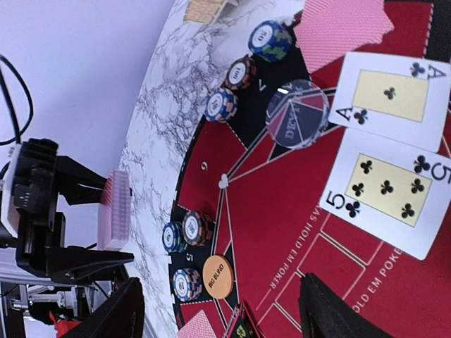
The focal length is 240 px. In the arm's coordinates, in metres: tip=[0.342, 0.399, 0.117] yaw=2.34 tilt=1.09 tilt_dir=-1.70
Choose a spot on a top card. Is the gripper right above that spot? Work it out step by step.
Top card: pixel (392, 96)
Going straight down, the gripper lands at: (328, 264)
Gap right in the picture ≈ 0.070 m
Gap up in the picture ≈ 0.108 m
Picture right, in the arm's axes = (cos(yaw), sin(yaw)) = (cos(2.34), sin(2.34)) = (-0.696, 0.718)
Picture up, in the arm's axes = (-sin(yaw), cos(yaw)) = (-0.718, -0.696)
Move = gap right · picture right + gap up · picture up = 0.070 · (-0.696, 0.718) + 0.108 · (-0.718, -0.696) = (-0.126, -0.025) m
Goal = tip + move = (0.342, 0.399) + (-0.126, -0.025) = (0.216, 0.374) m
Distance to move = √((-0.126)² + (-0.025)²) = 0.128 m
Lined up (within 0.02 m)? 0.128 ≥ 0.02, so no
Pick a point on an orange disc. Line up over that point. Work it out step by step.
Orange disc: pixel (216, 271)
Going straight down, the gripper lands at: (328, 264)
Gap right in the picture ≈ -0.125 m
Gap up in the picture ≈ -0.010 m
Picture right, in the arm's axes = (cos(yaw), sin(yaw)) = (cos(2.34), sin(2.34)) = (-0.696, 0.718)
Picture up, in the arm's axes = (-sin(yaw), cos(yaw)) = (-0.718, -0.696)
Move = gap right · picture right + gap up · picture up = -0.125 · (-0.696, 0.718) + (-0.010) · (-0.718, -0.696) = (0.094, -0.083) m
Goal = tip + move = (0.342, 0.399) + (0.094, -0.083) = (0.436, 0.316) m
Distance to move = √(0.094² + (-0.083)²) = 0.125 m
Lined up before the move (within 0.02 m)? 0.125 ≥ 0.02, so no
